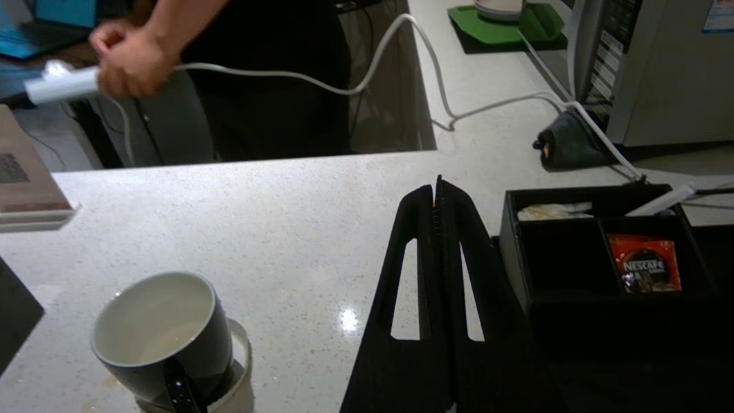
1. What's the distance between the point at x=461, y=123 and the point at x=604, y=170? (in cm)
The point at x=604, y=170 lies at a distance from the point at x=461, y=123 of about 22.9 centimetres.
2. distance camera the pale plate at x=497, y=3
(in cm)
The pale plate at x=497, y=3 is at a depth of 105.4 centimetres.
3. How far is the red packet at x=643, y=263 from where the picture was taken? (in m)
The depth of the red packet at x=643, y=263 is 0.379 metres.
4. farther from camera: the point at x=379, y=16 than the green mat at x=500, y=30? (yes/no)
Yes
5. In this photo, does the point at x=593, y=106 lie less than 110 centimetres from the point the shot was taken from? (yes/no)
Yes
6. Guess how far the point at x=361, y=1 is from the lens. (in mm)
From the viewpoint of this photo, the point at x=361, y=1 is 1421 millimetres away.
